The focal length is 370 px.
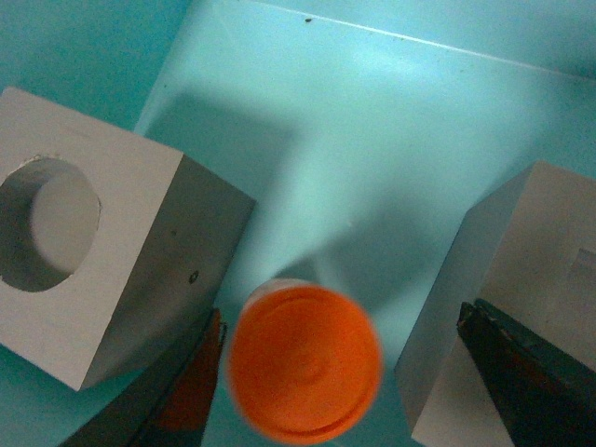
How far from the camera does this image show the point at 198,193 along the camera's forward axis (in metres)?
0.152

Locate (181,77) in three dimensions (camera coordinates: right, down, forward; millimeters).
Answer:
(-78, -99, 244)

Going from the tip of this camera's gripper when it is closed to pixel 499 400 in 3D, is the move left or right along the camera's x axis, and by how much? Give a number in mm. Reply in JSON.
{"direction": "right", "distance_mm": 40}

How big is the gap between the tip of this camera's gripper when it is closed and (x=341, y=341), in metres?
0.011

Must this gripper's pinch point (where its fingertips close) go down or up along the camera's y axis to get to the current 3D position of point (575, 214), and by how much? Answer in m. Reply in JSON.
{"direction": "up", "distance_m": 0.026}

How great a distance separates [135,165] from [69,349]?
0.069m

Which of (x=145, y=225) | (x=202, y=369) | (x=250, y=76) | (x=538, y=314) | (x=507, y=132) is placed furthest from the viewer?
(x=250, y=76)

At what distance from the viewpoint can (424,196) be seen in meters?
0.198

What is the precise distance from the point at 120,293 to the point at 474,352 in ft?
0.371

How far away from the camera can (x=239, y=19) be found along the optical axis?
0.241 metres

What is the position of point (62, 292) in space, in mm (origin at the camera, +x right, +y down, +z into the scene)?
(-85, 23, 133)

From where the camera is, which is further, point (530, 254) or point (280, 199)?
point (280, 199)

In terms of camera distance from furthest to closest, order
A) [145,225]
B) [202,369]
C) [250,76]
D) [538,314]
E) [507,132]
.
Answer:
[250,76] → [507,132] → [145,225] → [538,314] → [202,369]

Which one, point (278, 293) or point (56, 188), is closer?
point (278, 293)

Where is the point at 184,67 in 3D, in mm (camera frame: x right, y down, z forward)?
(-75, -106, 244)

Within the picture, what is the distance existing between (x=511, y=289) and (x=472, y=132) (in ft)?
0.384

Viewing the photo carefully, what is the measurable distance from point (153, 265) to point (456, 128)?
16.8 cm

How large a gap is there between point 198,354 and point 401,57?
0.201 metres

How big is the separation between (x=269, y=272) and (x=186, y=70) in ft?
0.480

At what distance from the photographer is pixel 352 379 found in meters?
0.103

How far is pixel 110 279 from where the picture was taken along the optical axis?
0.131 meters

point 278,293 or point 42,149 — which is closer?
point 278,293

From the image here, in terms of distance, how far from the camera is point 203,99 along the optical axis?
0.237m

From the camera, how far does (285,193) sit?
214mm

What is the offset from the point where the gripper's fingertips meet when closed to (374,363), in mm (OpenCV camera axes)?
(14, 16, 4)

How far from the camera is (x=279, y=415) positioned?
3.93 inches

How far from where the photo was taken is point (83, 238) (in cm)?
14.6
